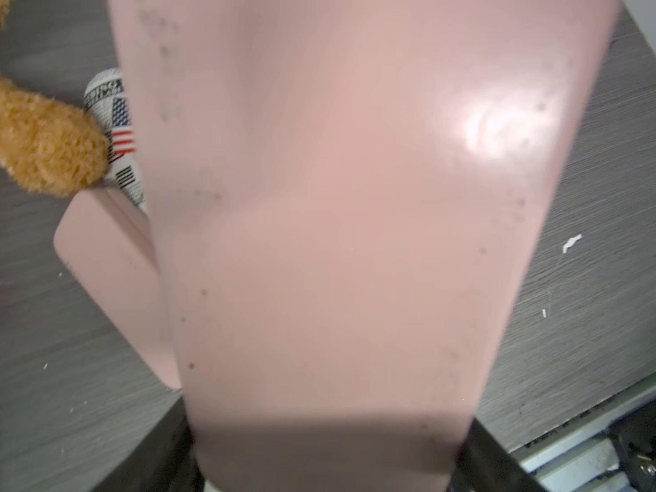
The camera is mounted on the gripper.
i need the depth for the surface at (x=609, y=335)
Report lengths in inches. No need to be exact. Looks like 13 inches.
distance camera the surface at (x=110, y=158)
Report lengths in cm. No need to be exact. About 23 centimeters from the camera.
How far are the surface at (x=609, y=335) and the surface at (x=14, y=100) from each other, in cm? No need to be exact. That's roughly 61 centimeters.
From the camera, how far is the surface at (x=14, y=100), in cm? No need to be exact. The depth is 19 centimeters.
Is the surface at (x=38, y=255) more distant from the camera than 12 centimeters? yes
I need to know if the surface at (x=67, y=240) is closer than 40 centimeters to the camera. yes
